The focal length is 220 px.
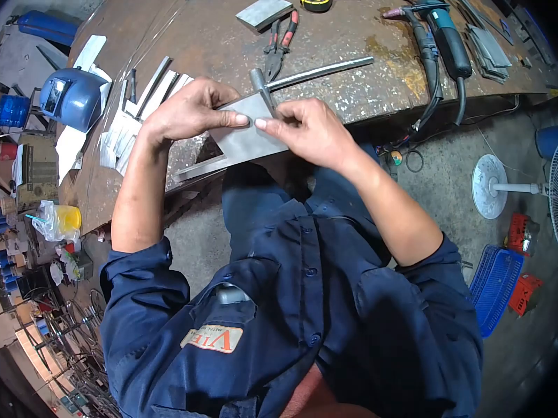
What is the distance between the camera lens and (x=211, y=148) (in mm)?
387

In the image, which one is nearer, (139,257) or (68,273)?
(139,257)

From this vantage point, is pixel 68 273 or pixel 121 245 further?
pixel 68 273

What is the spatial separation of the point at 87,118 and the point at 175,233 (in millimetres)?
896

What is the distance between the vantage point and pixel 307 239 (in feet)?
1.163

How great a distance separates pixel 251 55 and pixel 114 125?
0.369 metres

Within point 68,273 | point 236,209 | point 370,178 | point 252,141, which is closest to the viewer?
point 370,178

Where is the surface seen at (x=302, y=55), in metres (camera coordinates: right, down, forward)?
(0.051, -0.288, 0.325)

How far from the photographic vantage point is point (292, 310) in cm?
23.7

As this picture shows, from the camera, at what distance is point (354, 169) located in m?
0.248

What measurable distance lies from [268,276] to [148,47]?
664 mm

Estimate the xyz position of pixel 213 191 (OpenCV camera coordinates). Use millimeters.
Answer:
(-354, -93, 1122)

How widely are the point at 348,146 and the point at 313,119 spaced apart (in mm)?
53

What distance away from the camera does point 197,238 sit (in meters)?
1.167

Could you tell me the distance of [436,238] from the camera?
0.849 feet

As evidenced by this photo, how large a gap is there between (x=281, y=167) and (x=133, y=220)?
806 mm

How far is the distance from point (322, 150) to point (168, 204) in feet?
3.733

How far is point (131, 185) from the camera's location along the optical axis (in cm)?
24.0

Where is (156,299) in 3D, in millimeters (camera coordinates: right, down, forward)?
(-161, 122, 234)

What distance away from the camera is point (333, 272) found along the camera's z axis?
287 mm

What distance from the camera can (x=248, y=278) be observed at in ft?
0.899

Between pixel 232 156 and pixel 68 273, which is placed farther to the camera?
pixel 68 273

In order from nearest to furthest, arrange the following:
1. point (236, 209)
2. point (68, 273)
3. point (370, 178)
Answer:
point (370, 178) < point (236, 209) < point (68, 273)
